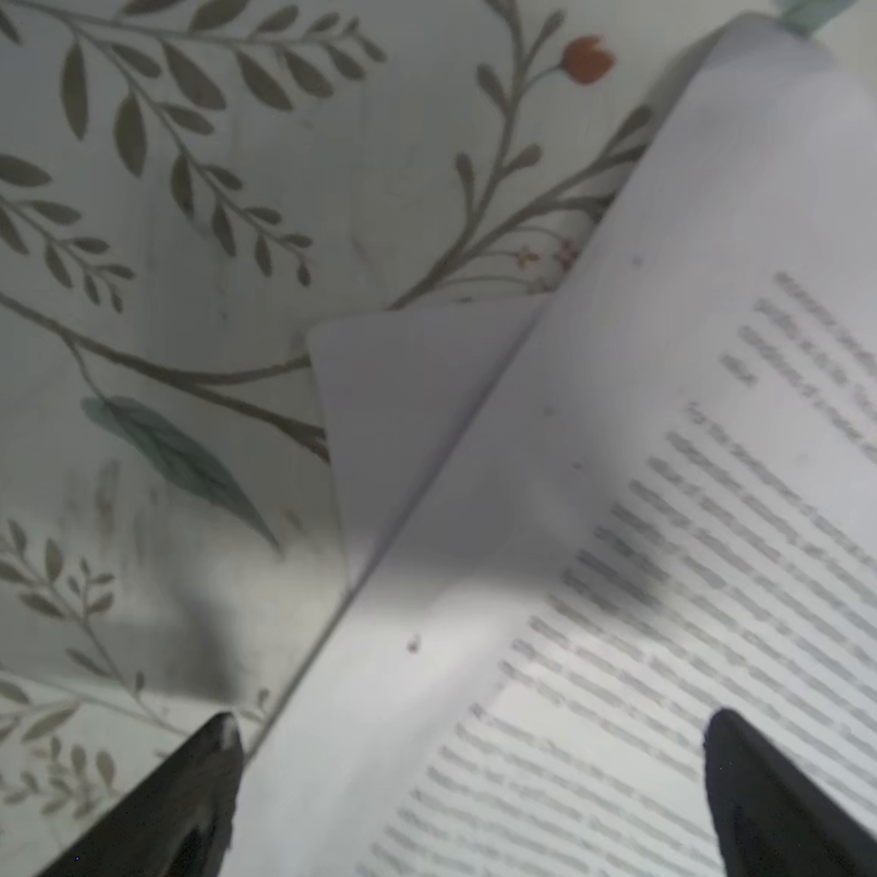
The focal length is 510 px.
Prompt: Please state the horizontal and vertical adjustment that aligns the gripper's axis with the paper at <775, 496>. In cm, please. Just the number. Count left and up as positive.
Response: (-6.6, 3.1)

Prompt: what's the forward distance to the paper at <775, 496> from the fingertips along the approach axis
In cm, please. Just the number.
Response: 3.1

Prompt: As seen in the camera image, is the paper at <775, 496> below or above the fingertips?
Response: above

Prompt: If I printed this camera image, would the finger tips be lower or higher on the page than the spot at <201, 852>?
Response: higher

